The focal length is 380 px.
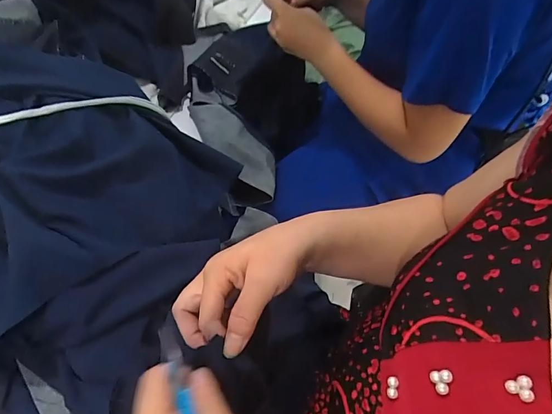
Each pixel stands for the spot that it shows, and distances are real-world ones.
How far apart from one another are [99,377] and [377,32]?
23.86 inches

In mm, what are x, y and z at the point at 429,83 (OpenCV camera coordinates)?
(194, -158, 506)

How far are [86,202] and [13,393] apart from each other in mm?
221

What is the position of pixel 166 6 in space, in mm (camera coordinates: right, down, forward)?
(-259, -470, 873)

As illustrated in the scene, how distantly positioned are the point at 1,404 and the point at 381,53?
0.660 metres

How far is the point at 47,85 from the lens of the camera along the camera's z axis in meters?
0.496

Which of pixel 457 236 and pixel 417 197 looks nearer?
pixel 457 236

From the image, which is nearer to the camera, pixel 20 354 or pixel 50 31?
pixel 20 354

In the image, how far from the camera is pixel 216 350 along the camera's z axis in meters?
0.268

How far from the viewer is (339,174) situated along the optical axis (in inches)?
26.47

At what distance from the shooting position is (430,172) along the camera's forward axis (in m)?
0.675

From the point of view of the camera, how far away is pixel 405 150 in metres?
0.599

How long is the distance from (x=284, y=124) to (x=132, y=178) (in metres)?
0.447

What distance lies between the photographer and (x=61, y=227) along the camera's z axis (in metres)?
0.426

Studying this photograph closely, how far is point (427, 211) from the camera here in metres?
0.399

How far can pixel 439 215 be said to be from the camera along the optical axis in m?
0.396

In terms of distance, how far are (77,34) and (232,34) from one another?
35.2 centimetres

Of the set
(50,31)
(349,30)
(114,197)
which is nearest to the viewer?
(114,197)

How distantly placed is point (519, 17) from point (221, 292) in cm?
44.9

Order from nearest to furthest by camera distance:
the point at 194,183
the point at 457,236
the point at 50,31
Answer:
the point at 457,236 < the point at 194,183 < the point at 50,31

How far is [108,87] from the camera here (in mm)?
524

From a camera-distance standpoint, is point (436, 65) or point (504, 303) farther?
point (436, 65)

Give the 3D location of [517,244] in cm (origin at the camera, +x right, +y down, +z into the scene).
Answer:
(13.0, 2.1, 21.9)
